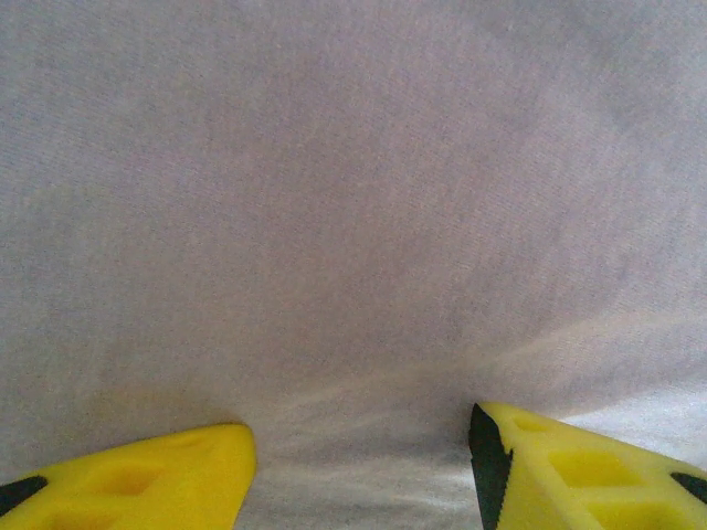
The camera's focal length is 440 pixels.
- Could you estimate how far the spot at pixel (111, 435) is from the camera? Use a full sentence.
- The distance between the lens and the spot at pixel (111, 435) is 87 millimetres.
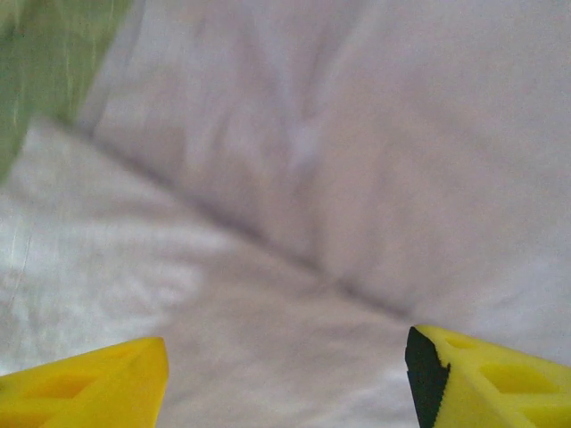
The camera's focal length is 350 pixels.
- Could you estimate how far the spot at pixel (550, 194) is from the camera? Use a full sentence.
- The distance between the lens and the spot at pixel (550, 194) is 176 millimetres.
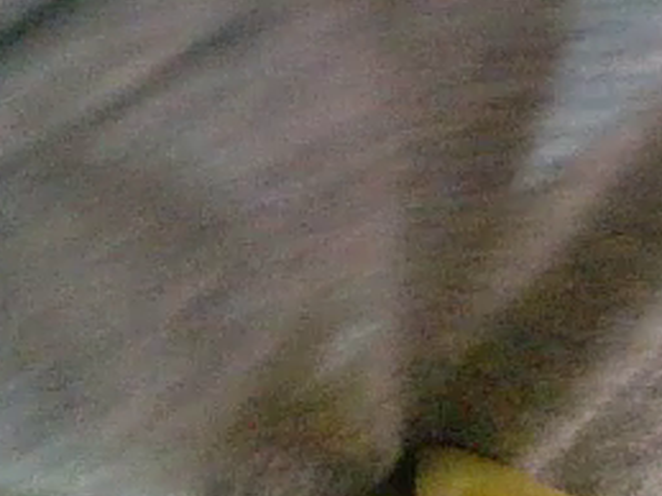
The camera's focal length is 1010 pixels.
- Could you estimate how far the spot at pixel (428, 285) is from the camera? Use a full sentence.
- The distance between the lens and the spot at pixel (428, 285) is 88 millimetres.
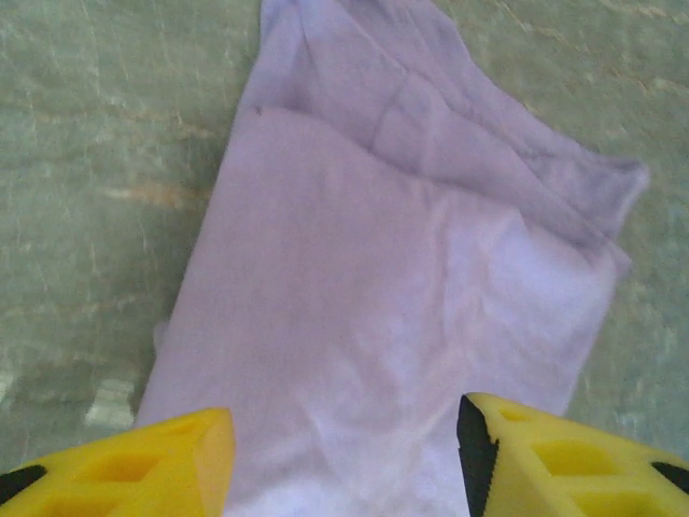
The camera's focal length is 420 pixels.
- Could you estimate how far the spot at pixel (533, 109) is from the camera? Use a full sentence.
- The distance between the lens and the spot at pixel (533, 109) is 235 millimetres.
